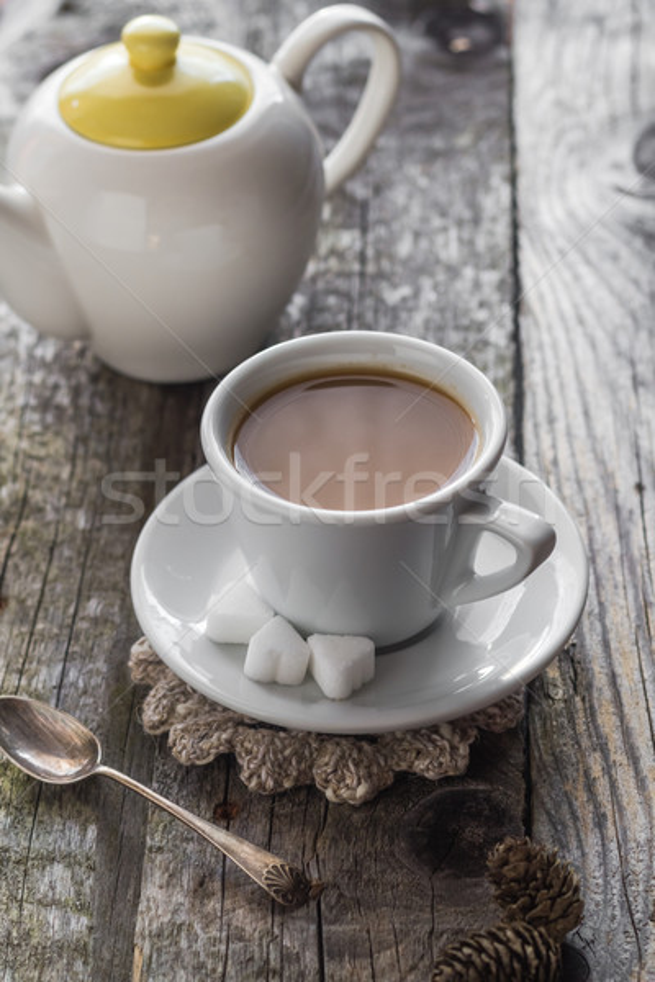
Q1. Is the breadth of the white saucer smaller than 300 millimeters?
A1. Yes

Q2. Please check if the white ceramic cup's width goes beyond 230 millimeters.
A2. No

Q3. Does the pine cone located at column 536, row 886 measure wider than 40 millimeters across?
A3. No

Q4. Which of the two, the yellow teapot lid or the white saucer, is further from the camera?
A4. yellow teapot lid

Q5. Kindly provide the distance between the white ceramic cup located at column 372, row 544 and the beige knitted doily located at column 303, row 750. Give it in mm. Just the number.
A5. 75

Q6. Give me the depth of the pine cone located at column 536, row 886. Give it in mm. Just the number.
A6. 546

